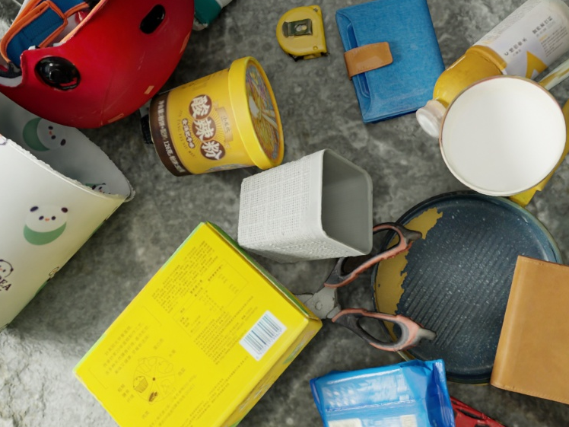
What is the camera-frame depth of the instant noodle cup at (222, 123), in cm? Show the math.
Edges: (143, 123), (281, 123)
True size parallel to the image plane: about 14.8 cm
Apparent size = 281 - 143 = 138 px
Focal length: about 700 px
Distance from the camera = focal length * true size / apparent size = 700 * 14.8 / 138 = 75.1 cm
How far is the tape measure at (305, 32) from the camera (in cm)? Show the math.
Edges: (301, 6), (301, 59)
True size parallel to the image plane: about 6.0 cm
Apparent size = 59 - 6 = 53 px
Distance from the camera = focal length * true size / apparent size = 700 * 6.0 / 53 = 79.2 cm
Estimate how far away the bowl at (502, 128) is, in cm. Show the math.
Edges: (439, 136), (566, 136)
True size parallel to the image plane: about 12.2 cm
Apparent size = 566 - 439 = 127 px
Distance from the camera = focal length * true size / apparent size = 700 * 12.2 / 127 = 67.2 cm
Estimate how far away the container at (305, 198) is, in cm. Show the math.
Edges: (238, 206), (372, 205)
True size parallel to the image plane: about 13.7 cm
Apparent size = sqrt((372 - 238)^2 + (206 - 205)^2) = 134 px
Distance from the camera = focal length * true size / apparent size = 700 * 13.7 / 134 = 71.6 cm
